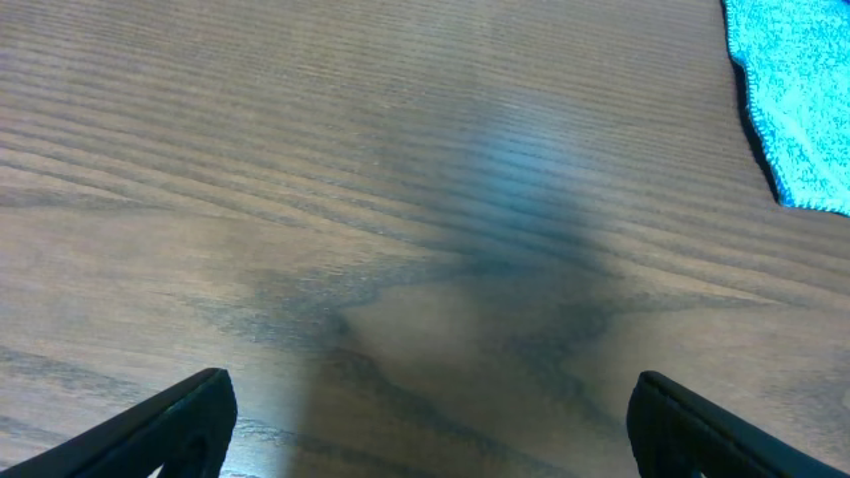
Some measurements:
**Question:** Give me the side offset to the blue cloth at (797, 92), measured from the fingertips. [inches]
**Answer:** right 7.5 in

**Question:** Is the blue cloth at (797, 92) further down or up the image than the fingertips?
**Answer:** up

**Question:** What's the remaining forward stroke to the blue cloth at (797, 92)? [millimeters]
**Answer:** approx. 160 mm

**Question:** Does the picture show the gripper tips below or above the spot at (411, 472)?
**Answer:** above

